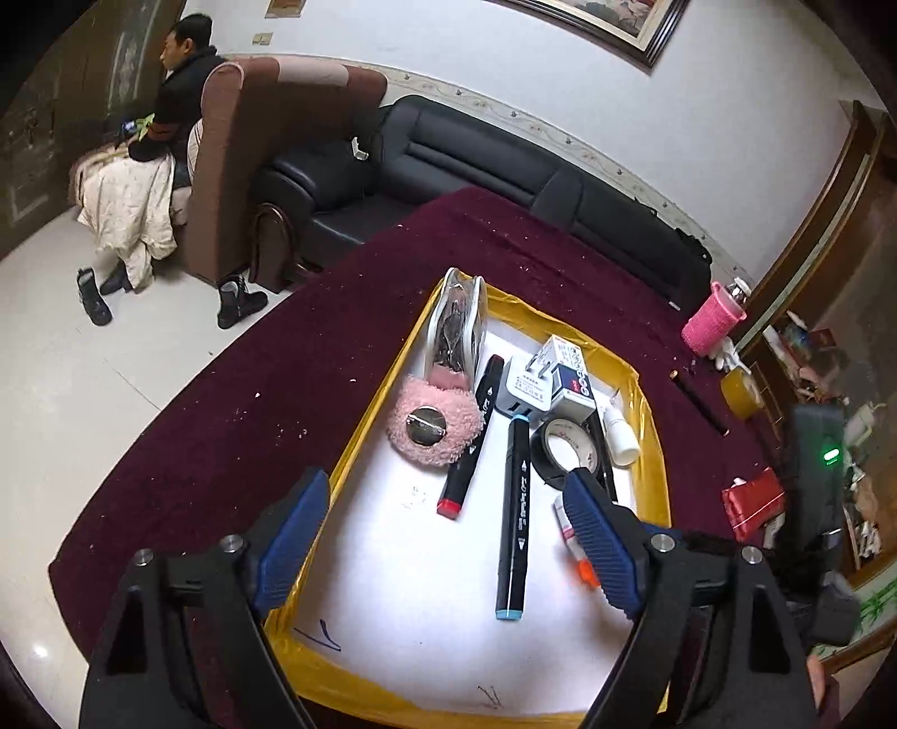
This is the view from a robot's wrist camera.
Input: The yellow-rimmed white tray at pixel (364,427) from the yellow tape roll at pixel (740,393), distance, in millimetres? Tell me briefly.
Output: approx 691 mm
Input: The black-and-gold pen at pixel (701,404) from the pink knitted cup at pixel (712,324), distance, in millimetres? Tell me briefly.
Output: approx 220 mm
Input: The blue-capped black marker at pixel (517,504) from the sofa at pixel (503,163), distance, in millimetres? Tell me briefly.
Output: approx 1477 mm
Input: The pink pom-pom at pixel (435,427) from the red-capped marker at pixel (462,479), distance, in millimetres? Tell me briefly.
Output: approx 36 mm
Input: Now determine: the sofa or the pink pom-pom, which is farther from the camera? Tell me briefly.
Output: the sofa
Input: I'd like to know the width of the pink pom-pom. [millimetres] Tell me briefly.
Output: About 53 mm across.
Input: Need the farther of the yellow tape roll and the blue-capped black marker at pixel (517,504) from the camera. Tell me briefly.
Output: Farther: the yellow tape roll
